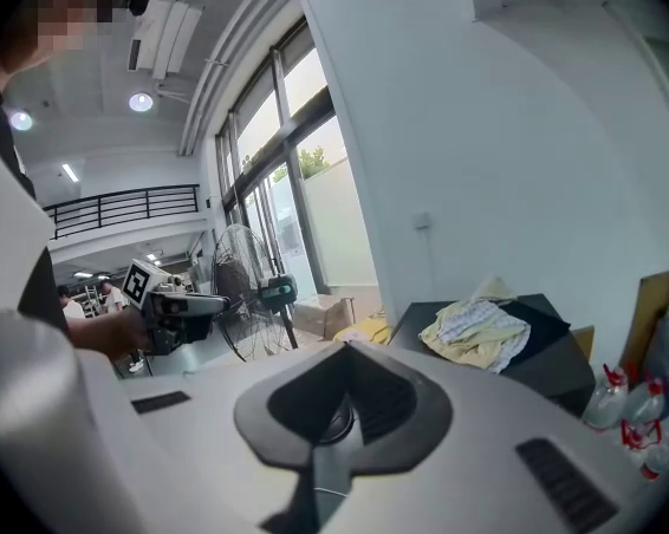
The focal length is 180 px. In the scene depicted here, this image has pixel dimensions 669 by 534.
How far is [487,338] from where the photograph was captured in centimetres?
38.1

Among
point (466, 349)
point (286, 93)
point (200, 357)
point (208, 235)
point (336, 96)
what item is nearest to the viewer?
point (466, 349)

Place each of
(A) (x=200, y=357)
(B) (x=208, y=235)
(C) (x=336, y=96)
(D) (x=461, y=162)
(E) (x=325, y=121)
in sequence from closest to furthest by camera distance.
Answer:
(D) (x=461, y=162)
(C) (x=336, y=96)
(E) (x=325, y=121)
(A) (x=200, y=357)
(B) (x=208, y=235)

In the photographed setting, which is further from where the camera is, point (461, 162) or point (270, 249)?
point (270, 249)

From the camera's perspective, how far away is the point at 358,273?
5.793 ft

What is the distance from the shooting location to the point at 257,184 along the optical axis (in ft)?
8.412

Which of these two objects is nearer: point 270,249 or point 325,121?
point 325,121

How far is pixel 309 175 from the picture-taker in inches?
73.37

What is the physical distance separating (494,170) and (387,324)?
1.165 meters

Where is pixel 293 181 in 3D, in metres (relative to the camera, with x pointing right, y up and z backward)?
(-0.489, 0.997, -1.937)

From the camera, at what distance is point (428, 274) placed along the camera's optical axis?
0.988 meters

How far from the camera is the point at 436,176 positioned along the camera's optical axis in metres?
0.807

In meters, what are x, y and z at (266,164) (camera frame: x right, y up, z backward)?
(-0.971, 1.413, -2.204)

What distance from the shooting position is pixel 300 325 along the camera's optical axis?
1.702m

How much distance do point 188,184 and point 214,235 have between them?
1.815 m

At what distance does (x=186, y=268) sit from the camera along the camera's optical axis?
4363 millimetres

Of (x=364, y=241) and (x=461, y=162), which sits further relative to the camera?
(x=364, y=241)

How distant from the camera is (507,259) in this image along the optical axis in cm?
67.6

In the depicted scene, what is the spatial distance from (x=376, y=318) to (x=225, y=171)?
4.197 m

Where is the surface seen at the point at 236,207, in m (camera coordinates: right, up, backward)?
(-1.923, 1.141, -3.171)

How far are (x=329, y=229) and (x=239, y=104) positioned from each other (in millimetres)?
3446

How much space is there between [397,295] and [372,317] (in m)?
0.356

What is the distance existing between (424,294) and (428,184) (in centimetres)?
66.1
